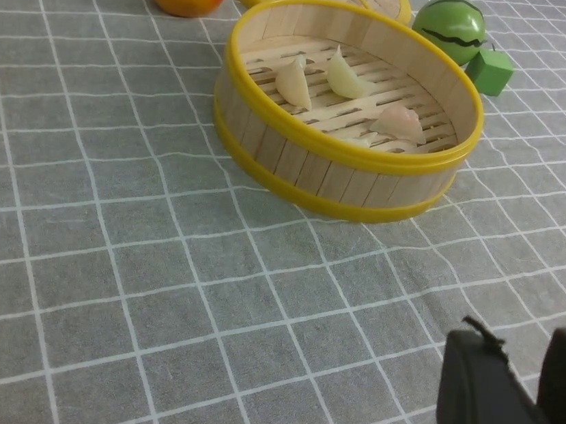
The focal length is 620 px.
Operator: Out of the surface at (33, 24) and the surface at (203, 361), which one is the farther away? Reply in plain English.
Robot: Of the surface at (33, 24) and the surface at (203, 361), the one farther from the camera is the surface at (33, 24).
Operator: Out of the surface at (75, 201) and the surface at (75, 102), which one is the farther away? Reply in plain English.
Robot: Of the surface at (75, 201) and the surface at (75, 102), the one farther from the camera is the surface at (75, 102).
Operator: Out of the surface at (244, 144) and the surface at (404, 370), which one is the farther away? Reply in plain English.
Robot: Of the surface at (244, 144) and the surface at (404, 370), the one farther from the camera is the surface at (244, 144).
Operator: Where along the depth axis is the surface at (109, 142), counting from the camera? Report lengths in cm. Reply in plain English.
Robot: Measured from the camera, the surface at (109, 142) is 46.2 cm away.
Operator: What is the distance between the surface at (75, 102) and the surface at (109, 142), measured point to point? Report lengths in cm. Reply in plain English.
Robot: Measured point to point, the surface at (75, 102) and the surface at (109, 142) are 4.8 cm apart.
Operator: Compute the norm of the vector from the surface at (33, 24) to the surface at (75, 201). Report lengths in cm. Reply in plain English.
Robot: In the real scene, the surface at (33, 24) and the surface at (75, 201) are separated by 20.5 cm, point to point.
